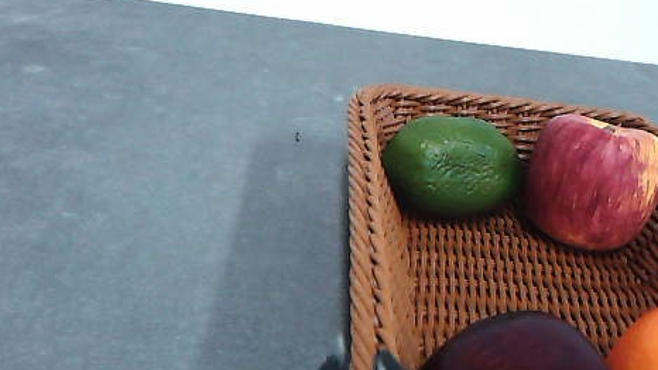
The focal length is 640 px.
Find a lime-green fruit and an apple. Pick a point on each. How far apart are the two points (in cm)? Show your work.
Lime-green fruit: at (451, 165), depth ≈ 34.5 cm
Apple: at (595, 172), depth ≈ 32.9 cm
Offset in the image plane ≈ 7.2 cm
Depth offset = 34.5 − 32.9 = 1.6 cm
Straight-line distance = √(offset in the image plane² + depth offset²) = √(7.2² + 1.6²) = 7.4 cm
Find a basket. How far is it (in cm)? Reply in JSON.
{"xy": [425, 276], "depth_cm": 32.7}
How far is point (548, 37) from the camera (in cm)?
73.5
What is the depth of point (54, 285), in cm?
30.4
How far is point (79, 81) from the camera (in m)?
0.502
